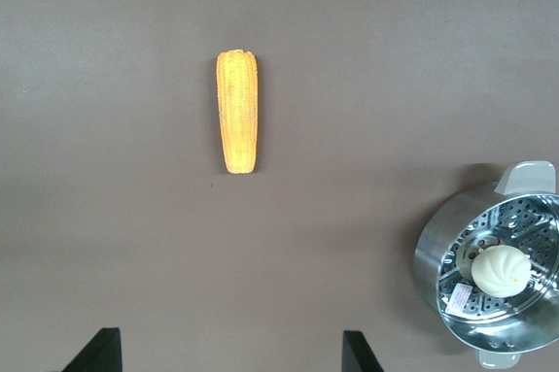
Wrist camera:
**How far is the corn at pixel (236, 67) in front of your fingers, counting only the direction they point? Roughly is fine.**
0.31 metres.

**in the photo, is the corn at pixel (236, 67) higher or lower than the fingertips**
Higher.

